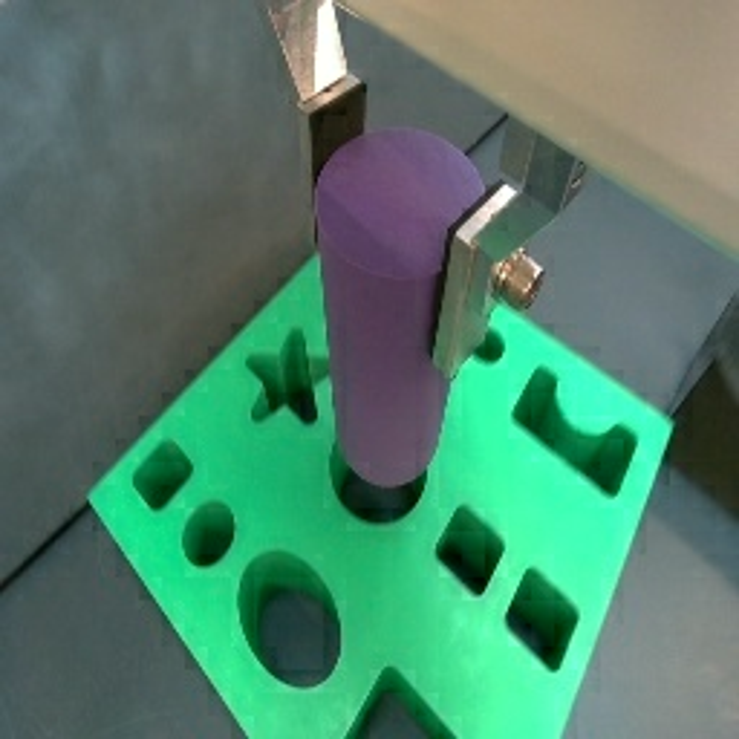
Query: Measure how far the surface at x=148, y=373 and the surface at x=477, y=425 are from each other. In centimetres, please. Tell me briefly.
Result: Close to 22.0cm.
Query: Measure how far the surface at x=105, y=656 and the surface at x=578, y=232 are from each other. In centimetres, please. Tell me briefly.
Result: Close to 42.8cm.
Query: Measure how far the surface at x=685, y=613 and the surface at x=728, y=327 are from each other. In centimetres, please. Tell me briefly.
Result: Close to 14.6cm.
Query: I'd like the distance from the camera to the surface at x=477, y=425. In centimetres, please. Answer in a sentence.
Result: The depth is 25.4cm.
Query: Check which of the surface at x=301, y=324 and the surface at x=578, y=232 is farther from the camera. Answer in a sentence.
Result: The surface at x=578, y=232 sits farther back.
